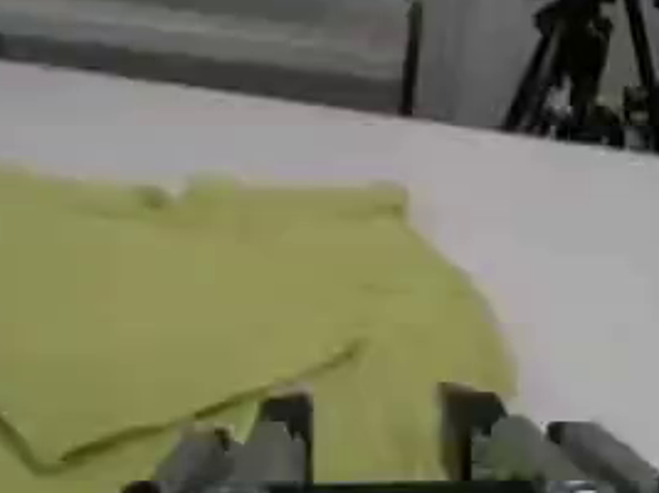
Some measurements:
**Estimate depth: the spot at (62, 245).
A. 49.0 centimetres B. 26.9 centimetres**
A

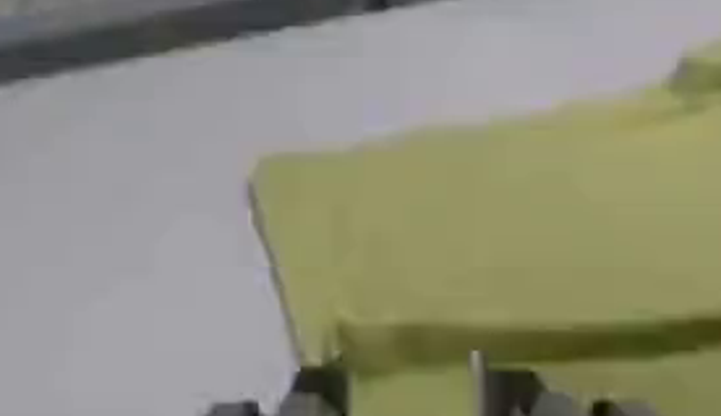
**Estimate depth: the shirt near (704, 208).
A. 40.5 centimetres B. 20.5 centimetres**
A

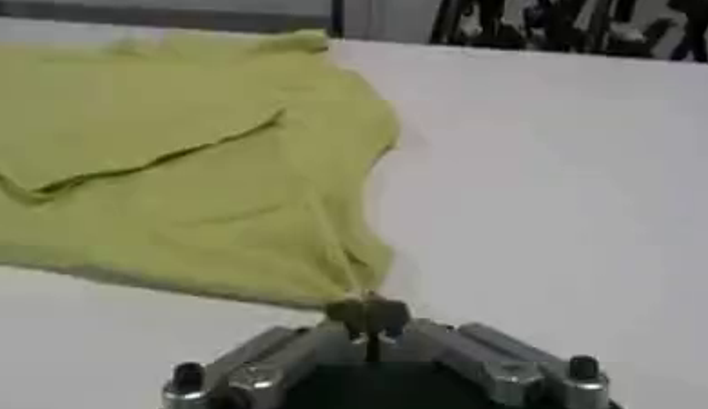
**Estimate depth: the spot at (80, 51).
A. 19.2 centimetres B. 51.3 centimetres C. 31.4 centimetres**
B

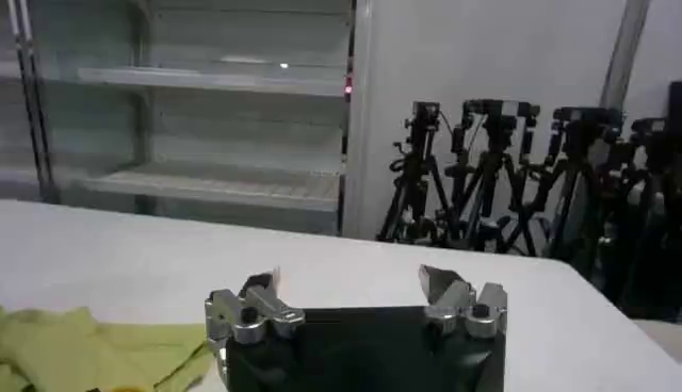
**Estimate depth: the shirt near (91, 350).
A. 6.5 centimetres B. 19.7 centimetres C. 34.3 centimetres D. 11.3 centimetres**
C

